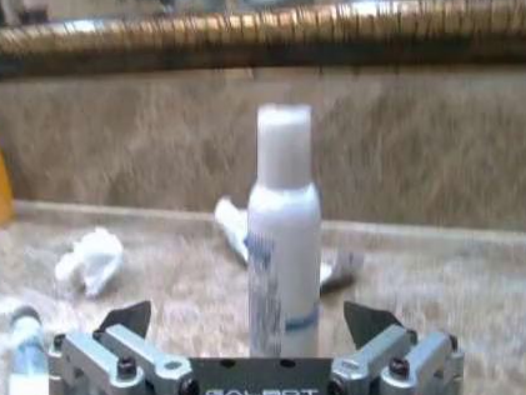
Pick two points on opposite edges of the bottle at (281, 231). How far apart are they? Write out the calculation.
Real size ~ 3.5 cm
Opposite edges: (249, 231), (319, 231)
Apparent size = 319 - 249 = 70 px
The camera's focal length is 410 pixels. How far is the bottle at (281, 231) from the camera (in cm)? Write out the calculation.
Depth = focal length * real size / apparent size = 410 * 3.5 / 70 = 20.5 cm
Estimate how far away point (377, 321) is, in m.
0.17
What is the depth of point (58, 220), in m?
0.51
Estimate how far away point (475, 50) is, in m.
0.39
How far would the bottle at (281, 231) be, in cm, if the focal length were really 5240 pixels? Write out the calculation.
Depth = focal length * real size / apparent size = 5240 * 3.5 / 70 = 262.0 cm
